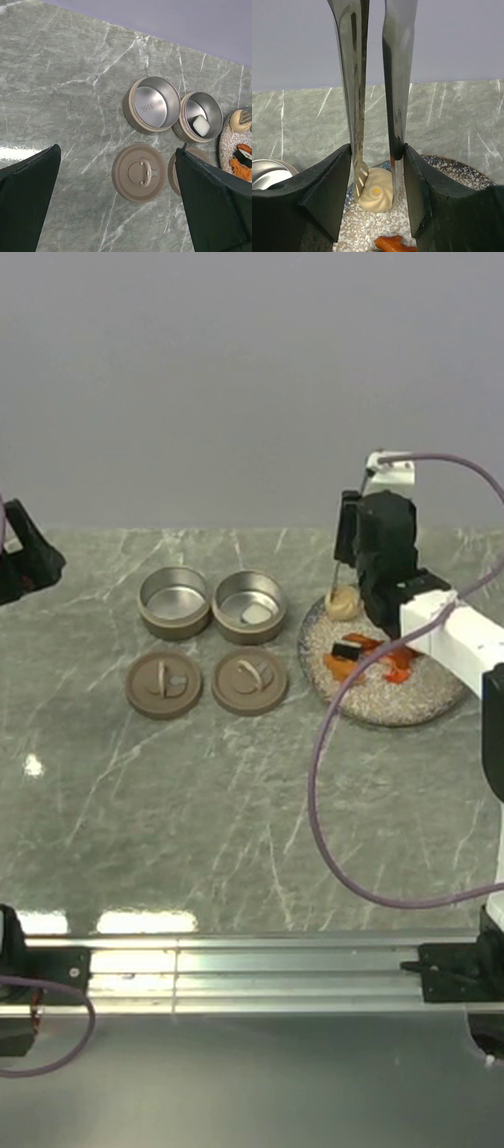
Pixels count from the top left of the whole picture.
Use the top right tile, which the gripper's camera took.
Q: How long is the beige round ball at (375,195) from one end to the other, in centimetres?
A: Roughly 5.7 cm at its longest.
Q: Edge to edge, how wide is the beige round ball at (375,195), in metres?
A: Approximately 0.039 m.
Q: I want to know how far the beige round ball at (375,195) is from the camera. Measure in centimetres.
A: It's about 26.2 cm away.
